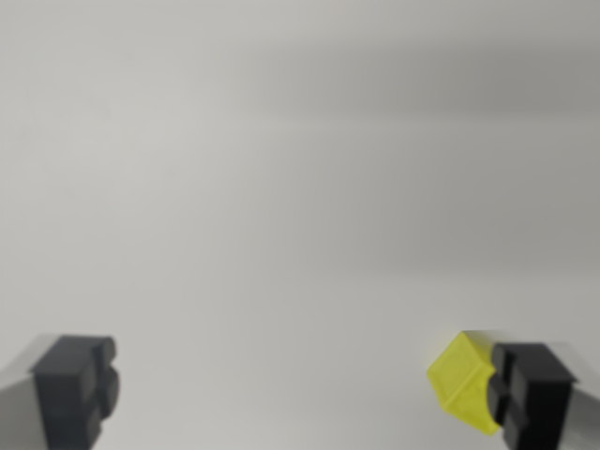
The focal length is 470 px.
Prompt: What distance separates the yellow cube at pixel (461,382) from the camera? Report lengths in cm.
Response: Around 39.9 centimeters.

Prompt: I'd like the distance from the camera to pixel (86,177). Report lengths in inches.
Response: Looks like 15.8 inches.

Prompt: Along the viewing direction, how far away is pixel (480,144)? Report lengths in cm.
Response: Its depth is about 39.1 centimeters.

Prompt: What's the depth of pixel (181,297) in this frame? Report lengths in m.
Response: That's 0.434 meters.

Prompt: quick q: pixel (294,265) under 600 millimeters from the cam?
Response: Yep.

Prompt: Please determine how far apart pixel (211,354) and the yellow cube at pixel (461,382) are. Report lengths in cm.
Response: approx 22.7 centimeters

